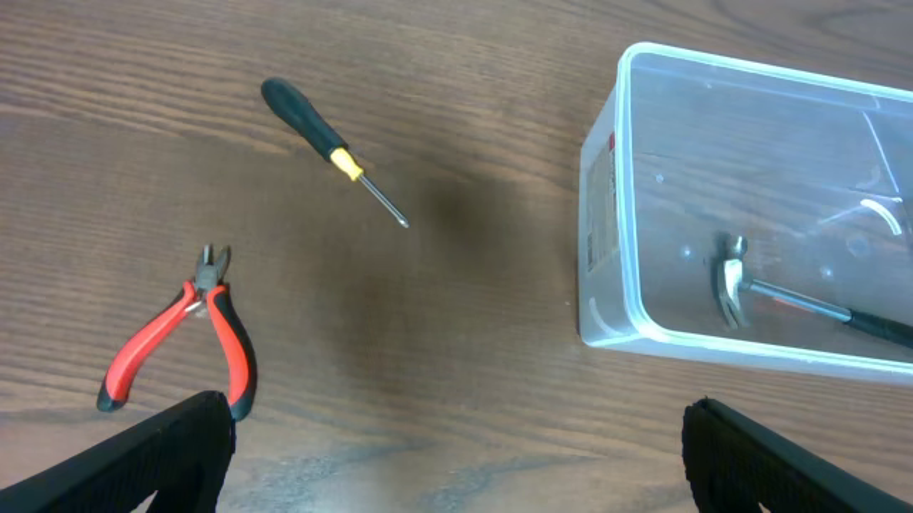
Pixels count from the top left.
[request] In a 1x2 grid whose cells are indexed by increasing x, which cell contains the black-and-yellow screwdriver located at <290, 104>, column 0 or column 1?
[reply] Column 0
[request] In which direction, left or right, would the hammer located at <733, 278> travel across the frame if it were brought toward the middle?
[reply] Left
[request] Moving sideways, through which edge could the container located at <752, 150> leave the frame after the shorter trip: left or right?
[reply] Right
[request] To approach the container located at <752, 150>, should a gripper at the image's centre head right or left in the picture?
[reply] Right
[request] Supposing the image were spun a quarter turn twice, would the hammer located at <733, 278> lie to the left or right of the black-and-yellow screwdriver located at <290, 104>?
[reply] Left
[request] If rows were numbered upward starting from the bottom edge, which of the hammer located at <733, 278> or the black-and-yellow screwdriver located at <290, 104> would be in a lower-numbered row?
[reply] The hammer
